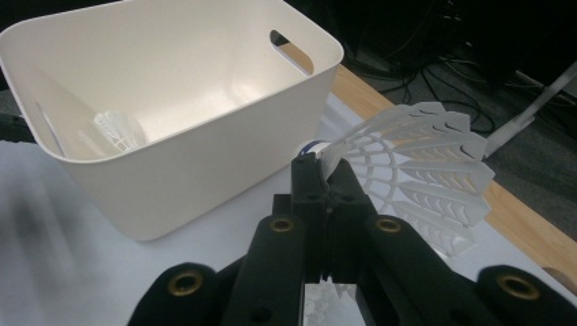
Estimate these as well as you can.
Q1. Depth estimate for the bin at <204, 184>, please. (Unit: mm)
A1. 265

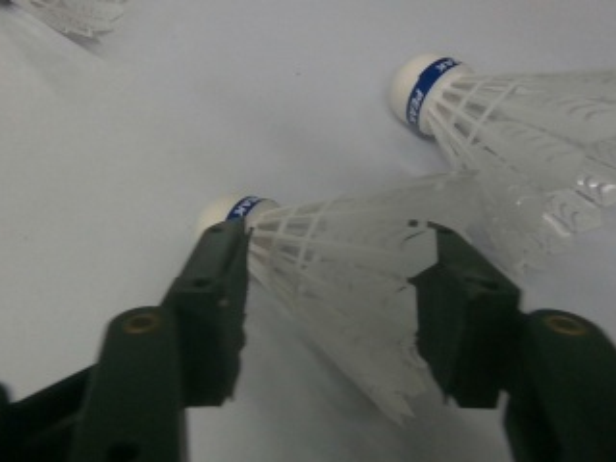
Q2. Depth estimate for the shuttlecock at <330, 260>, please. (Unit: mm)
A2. 90

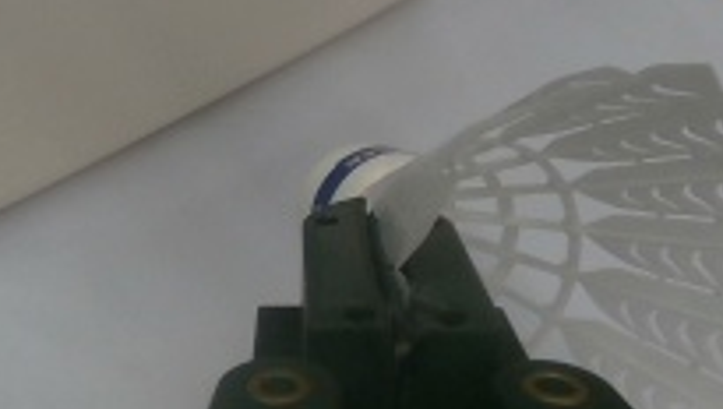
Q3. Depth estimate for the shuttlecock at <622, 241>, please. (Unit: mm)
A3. 151

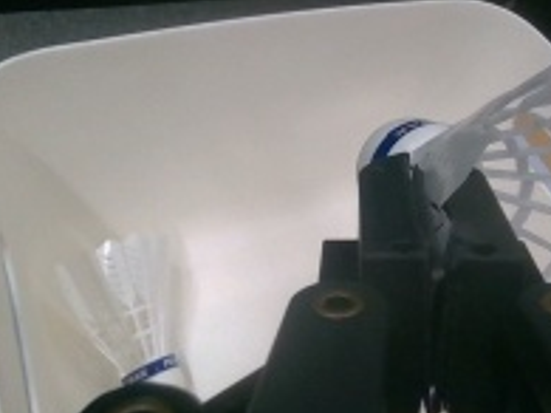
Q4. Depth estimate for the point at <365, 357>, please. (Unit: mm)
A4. 63

